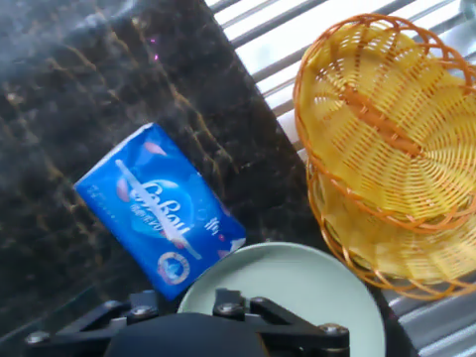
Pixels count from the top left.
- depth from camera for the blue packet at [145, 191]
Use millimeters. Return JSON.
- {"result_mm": 406}
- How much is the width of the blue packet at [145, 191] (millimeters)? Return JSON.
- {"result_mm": 97}
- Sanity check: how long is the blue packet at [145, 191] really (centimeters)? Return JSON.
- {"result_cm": 13.8}
